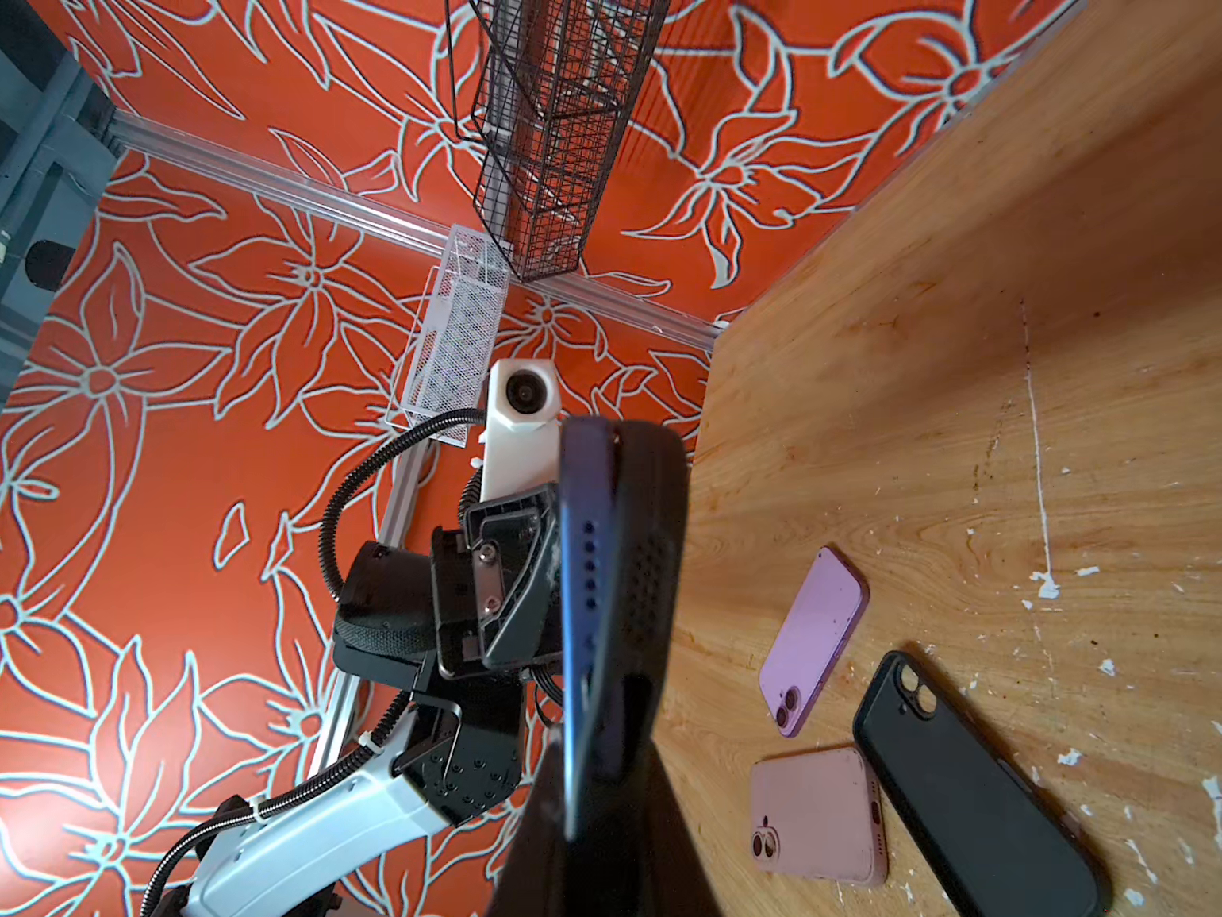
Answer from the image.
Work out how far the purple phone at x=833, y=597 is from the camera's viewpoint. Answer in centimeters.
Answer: 43.8 cm
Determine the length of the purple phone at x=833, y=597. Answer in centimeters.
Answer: 14.4 cm
